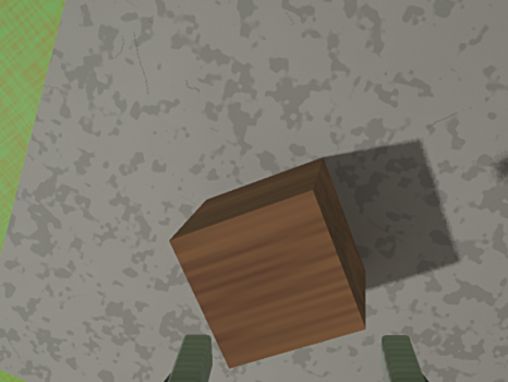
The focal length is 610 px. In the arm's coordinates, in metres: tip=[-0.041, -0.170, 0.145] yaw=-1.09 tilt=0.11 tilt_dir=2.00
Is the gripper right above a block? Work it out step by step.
Block: pixel (274, 265)
Where the gripper would land: (317, 249)
Error right in the image ≈ -0.014 m
Error up in the image ≈ -0.006 m
Image right, in the arm's axes = (cos(yaw), sin(yaw)) = (cos(-1.09), sin(-1.09)) = (0.462, -0.887)
Image up, in the arm's axes = (-sin(yaw), cos(yaw)) = (0.887, 0.462)
Move = error right * image right + error up * image up = -0.014 * (0.462, -0.887) + (-0.006) * (0.887, 0.462) = (-0.012, 0.010) m
New position = tip + move = (-0.041, -0.170) + (-0.012, 0.010) = (-0.053, -0.160) m
Distance to move = sqrt((-0.012)^2 + 0.010^2) = 0.016 m
Lined up (within 0.02 m)? 0.016 < 0.02, so yes
